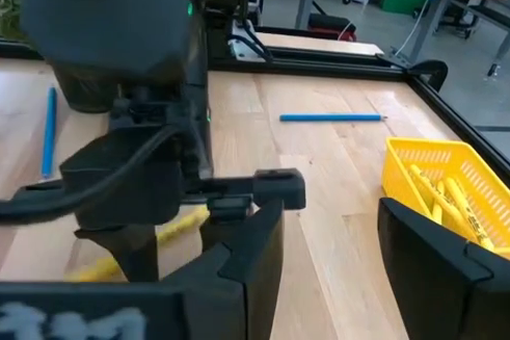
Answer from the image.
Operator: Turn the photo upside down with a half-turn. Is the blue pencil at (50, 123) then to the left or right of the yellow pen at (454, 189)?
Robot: Right.
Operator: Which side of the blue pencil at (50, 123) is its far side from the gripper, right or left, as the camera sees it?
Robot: Left.
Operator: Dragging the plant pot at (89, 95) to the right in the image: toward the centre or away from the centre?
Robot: Toward the centre.
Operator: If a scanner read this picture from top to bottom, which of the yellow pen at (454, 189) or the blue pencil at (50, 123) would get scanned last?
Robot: The yellow pen.
